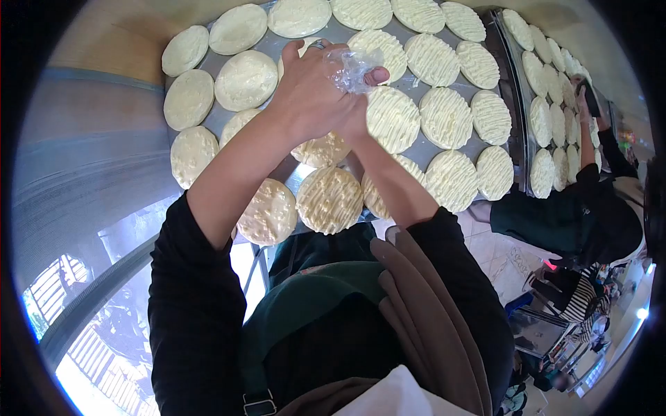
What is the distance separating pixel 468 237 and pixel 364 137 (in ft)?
4.378

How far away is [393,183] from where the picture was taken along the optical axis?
329 mm

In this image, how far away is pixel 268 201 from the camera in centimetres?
44.0

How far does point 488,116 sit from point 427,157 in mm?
221

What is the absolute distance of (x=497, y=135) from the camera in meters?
0.413

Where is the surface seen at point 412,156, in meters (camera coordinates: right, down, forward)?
(0.171, -0.122, 0.448)

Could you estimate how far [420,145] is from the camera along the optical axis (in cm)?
44.7

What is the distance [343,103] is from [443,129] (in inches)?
14.02

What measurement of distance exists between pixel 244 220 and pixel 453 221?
0.416 m

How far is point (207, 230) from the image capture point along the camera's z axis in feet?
0.568

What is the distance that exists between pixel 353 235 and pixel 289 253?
19.6 cm

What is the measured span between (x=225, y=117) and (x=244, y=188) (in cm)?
31.7

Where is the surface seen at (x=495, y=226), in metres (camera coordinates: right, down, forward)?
(0.776, 0.079, 0.831)

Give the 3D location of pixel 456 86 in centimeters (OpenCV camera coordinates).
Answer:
(29.3, -30.3, 39.6)

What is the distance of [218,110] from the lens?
0.384 metres

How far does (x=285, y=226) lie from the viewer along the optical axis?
0.449 meters

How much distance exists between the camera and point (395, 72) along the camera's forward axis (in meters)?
0.384

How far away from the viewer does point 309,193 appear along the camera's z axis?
0.439 m
